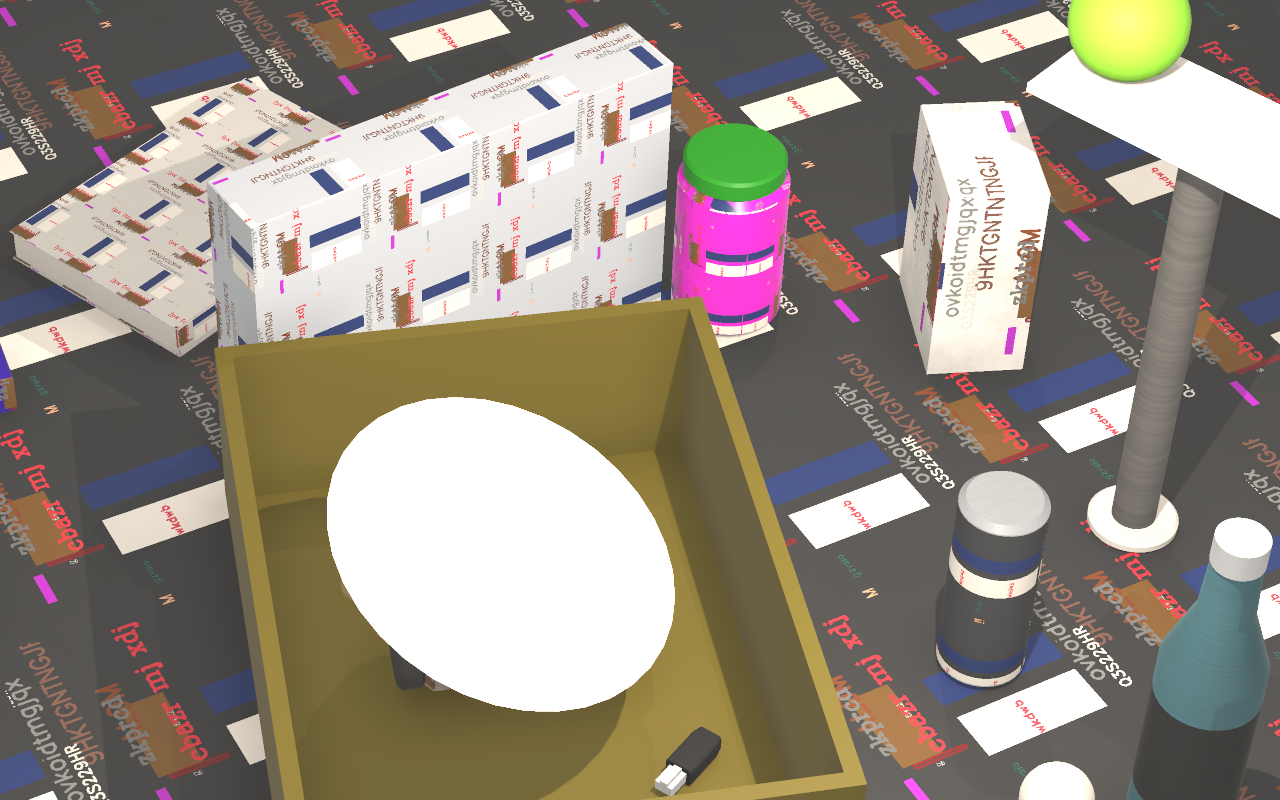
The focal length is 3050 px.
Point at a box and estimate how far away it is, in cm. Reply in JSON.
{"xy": [458, 204], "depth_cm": 188.6}
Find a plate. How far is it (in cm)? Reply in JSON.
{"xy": [500, 554], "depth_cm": 172.3}
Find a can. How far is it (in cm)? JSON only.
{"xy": [992, 577], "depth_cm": 174.6}
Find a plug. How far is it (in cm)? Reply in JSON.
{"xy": [689, 760], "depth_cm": 173.9}
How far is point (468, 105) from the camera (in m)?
1.887
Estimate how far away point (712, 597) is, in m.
1.855
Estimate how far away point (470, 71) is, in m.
2.251
